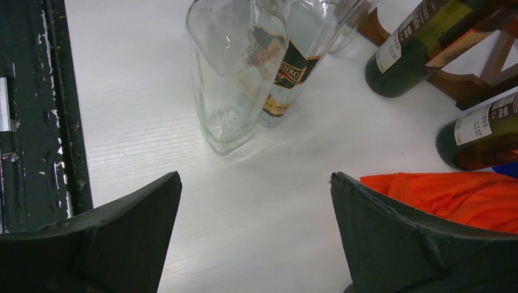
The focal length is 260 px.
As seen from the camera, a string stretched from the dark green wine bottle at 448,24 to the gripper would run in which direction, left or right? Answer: Left.
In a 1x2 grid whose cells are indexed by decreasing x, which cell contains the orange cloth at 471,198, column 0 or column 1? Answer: Column 0.
